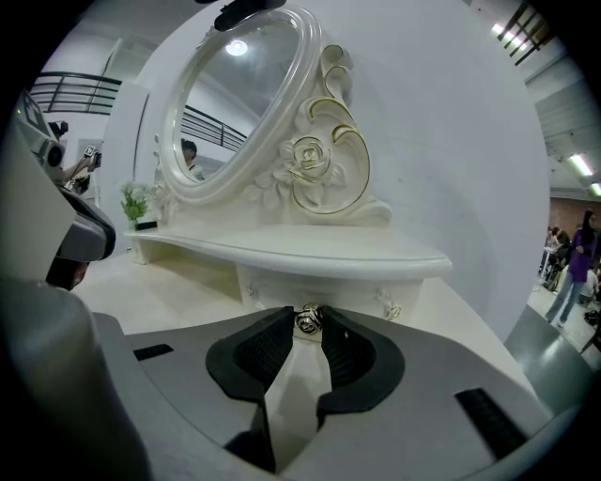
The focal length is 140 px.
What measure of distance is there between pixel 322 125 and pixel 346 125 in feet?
0.11

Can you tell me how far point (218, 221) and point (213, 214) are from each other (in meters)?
0.02

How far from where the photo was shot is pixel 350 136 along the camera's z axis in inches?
6.23

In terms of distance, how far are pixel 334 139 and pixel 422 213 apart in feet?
0.53

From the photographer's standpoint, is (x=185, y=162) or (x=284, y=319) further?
(x=185, y=162)

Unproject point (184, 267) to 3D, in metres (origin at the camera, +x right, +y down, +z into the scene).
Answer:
(-0.270, 0.061, 0.260)

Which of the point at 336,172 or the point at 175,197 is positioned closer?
the point at 336,172

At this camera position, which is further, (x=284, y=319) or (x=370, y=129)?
(x=370, y=129)

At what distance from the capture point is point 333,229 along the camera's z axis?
16.9 cm

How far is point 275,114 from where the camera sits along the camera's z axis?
0.17m

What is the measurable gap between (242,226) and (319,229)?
15.4 centimetres

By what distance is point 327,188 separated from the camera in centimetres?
18.7

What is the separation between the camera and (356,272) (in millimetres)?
70

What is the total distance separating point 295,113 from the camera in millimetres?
169

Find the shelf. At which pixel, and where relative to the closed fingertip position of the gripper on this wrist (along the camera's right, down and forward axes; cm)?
(310, 253), offset (1.0, -4.5, -2.3)

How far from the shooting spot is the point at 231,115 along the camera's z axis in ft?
6.42

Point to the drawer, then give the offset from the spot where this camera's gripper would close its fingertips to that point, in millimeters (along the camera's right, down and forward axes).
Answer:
(329, 289), offset (26, -14, 0)

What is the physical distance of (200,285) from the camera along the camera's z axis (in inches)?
7.99

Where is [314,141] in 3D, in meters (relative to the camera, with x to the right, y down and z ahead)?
(0.012, -0.133, 0.170)
